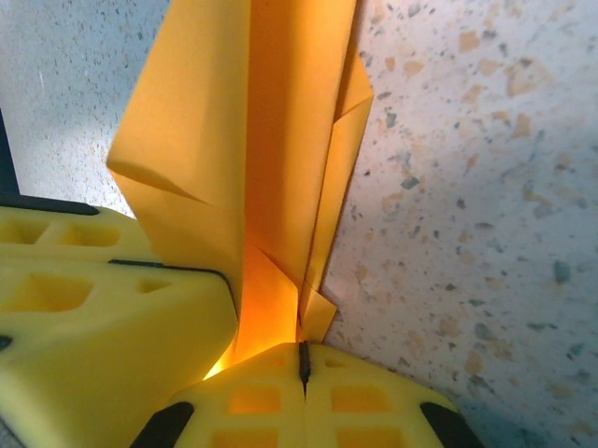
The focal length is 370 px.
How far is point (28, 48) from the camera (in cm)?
29.1
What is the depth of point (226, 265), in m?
0.07
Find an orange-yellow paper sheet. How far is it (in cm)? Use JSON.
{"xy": [235, 147], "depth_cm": 6.0}
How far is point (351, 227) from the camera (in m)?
0.08
